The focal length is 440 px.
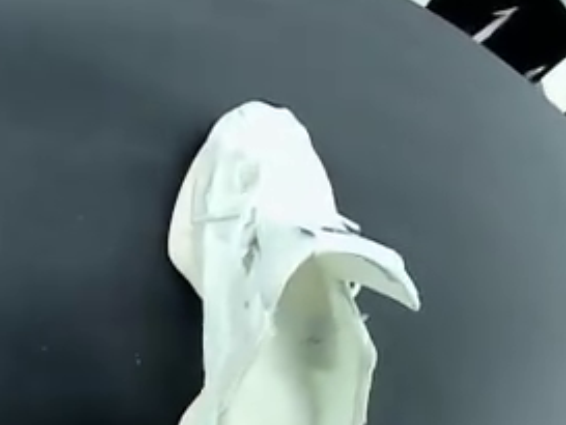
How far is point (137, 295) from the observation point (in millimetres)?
259

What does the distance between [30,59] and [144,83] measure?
94 millimetres

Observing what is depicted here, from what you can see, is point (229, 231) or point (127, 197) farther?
point (127, 197)

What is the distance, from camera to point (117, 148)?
0.289 metres

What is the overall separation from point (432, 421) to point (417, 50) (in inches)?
15.97

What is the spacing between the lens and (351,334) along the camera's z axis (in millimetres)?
201

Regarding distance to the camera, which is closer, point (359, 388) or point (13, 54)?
point (359, 388)

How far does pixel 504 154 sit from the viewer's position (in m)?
0.496

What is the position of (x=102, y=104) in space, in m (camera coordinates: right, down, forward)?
(-0.128, -0.084, 0.296)

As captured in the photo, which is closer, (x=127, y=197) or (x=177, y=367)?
(x=177, y=367)

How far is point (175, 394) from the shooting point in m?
0.245

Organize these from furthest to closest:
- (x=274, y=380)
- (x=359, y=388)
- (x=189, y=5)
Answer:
(x=189, y=5), (x=274, y=380), (x=359, y=388)

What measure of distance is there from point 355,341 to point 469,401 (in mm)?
225

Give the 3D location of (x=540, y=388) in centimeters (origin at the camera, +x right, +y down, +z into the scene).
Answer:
(29.0, 17.4, 39.3)

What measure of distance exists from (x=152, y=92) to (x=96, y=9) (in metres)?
0.105

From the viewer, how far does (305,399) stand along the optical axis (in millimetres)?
239

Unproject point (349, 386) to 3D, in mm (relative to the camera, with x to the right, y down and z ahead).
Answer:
(34, 84, 202)

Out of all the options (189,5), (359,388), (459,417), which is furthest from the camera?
(189,5)

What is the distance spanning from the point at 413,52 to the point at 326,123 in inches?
7.77

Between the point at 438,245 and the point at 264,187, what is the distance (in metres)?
0.233

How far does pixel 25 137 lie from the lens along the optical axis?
264mm

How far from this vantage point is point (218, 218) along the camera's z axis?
0.749ft

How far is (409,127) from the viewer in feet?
1.391
